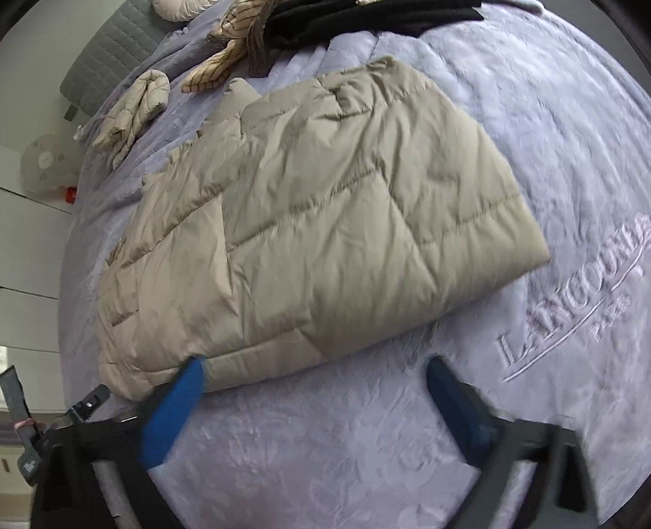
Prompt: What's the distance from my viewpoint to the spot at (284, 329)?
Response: about 0.180 metres

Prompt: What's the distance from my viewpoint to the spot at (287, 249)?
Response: about 0.185 metres

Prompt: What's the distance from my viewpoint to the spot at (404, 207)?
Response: about 0.164 metres

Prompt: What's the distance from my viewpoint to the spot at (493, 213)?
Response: about 0.138 metres

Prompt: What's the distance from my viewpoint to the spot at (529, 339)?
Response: about 0.153 metres

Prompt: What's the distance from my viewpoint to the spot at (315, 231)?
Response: about 0.181 metres

